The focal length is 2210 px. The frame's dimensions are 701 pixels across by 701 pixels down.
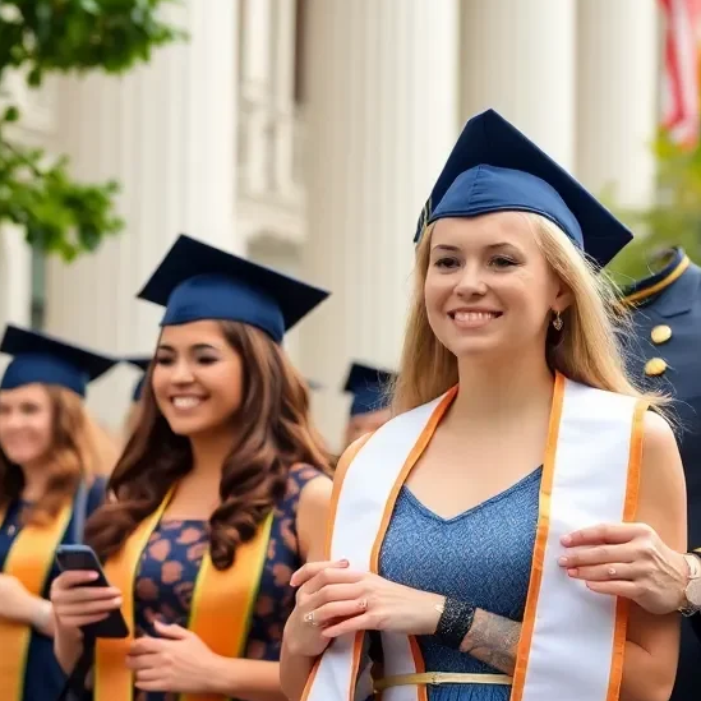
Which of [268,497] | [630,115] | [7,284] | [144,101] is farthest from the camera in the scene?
[630,115]

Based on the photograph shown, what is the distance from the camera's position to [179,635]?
4853mm

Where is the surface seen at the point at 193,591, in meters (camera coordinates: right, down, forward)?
(-0.35, 0.54, 4.97)

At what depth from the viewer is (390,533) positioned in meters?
3.54

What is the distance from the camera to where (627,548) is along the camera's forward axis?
326 cm

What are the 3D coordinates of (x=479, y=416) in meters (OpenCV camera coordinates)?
(0.21, 0.11, 3.65)

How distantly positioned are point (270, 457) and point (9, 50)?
419 centimetres

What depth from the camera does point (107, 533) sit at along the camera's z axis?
5136mm

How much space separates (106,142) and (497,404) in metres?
15.0

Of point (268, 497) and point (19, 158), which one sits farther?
point (19, 158)

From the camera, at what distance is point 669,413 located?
412 cm

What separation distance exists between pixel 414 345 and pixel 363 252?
1885 cm

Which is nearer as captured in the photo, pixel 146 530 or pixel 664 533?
pixel 664 533

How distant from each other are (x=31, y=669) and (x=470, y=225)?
12.6 feet

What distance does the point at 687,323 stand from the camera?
4.20m

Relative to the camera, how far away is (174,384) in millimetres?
5126

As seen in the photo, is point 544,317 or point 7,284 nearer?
point 544,317

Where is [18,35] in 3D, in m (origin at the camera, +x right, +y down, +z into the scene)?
(-1.31, -1.25, 8.82)

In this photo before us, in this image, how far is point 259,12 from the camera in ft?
94.4

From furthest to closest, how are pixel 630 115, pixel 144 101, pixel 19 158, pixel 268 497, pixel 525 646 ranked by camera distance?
1. pixel 630 115
2. pixel 144 101
3. pixel 19 158
4. pixel 268 497
5. pixel 525 646

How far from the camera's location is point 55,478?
700 centimetres

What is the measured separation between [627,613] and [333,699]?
0.48 metres

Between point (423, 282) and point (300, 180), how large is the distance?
26.1 metres
